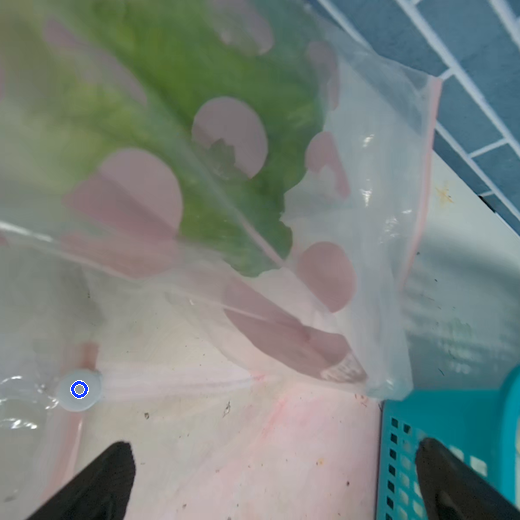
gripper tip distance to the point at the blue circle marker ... 107 mm.
